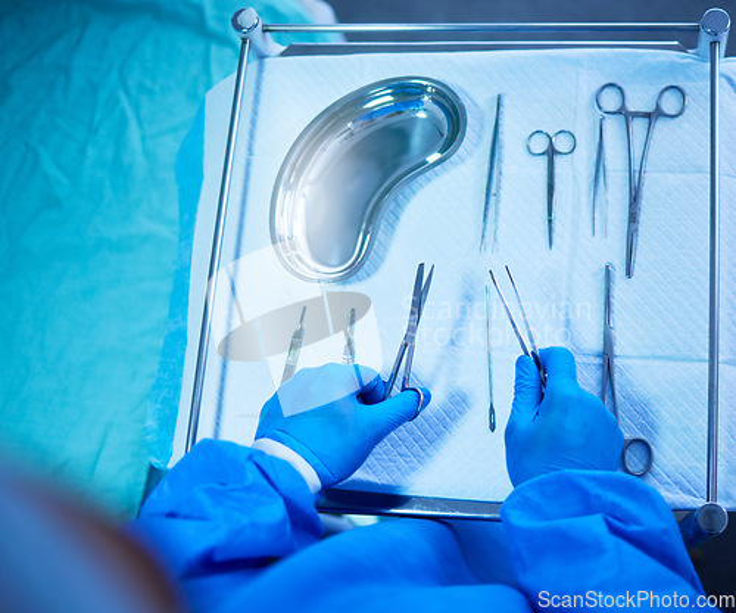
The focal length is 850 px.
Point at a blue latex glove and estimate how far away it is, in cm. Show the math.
Pixel: (334, 417)
Edges: (256, 431), (429, 401)
Apparent size = sqrt((429 - 256)^2 + (431 - 401)^2) = 176 px
Physical size: about 15.5 cm
Distance from the camera = focal length * physical size / apparent size = 850 * 15.5 / 176 = 74.9 cm
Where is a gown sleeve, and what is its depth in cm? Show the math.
Pixel: (227, 512)
Edges: (125, 528), (314, 500)
Apparent size = sqrt((314 - 125)^2 + (528 - 500)^2) = 191 px
Physical size: about 14.4 cm
Distance from the camera = focal length * physical size / apparent size = 850 * 14.4 / 191 = 64.1 cm
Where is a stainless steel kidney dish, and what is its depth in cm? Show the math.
Pixel: (358, 171)
Edges: (281, 260), (436, 81)
Apparent size = sqrt((436 - 281)^2 + (260 - 81)^2) = 237 px
Physical size: about 25.1 cm
Distance from the camera = focal length * physical size / apparent size = 850 * 25.1 / 237 = 90.0 cm
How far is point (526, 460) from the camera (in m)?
0.738
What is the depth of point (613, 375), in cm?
79.2
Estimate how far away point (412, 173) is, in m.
0.867
